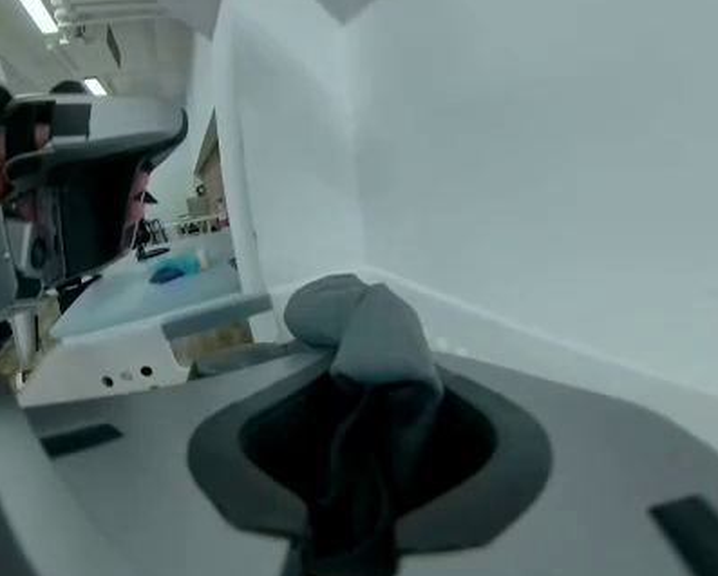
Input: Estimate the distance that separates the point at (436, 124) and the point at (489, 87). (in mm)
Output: Approximately 81 mm.
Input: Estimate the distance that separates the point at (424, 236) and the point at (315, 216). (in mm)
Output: Approximately 183 mm.
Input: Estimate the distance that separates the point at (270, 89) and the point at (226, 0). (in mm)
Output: Approximately 241 mm.
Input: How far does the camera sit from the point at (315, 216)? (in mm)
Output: Approximately 438 mm.
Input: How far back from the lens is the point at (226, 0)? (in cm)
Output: Approximately 29.7 cm.
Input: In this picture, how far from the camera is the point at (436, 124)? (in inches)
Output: Approximately 11.0 in.
